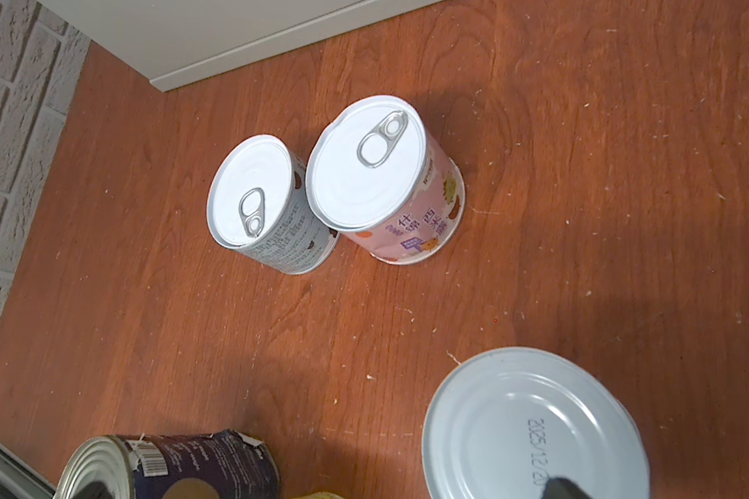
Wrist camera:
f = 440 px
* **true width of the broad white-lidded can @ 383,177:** 6.5 centimeters
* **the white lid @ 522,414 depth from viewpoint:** 16.3 centimeters
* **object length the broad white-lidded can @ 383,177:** 9.3 centimeters
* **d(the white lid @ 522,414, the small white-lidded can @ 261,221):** 17.6 centimeters
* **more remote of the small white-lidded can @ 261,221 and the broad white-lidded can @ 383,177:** The small white-lidded can
